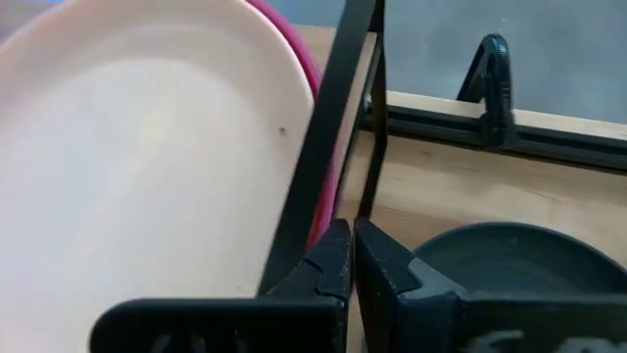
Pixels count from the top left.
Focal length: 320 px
Operator: Camera-to-point at column 257, row 264 range, in m? Number only.
Robot: 0.131
Operator: Please determine how far apart the point at column 580, row 71 and the point at column 194, row 174 are. Report lengths in m. Number only.
Robot: 1.355
Operator: how far the point at column 197, row 203 from the point at column 443, row 149
Report lengths in m. Number only.
Robot: 0.210
Operator: The point at column 443, row 149: more than 0.2m from the lens or not?
Robot: Yes
Operator: Is the point at column 194, row 174 at less than 0.12m from the camera?
Robot: No
Operator: Give me the depth of the point at column 66, row 60. Report lengths in m. Number only.
Robot: 0.163
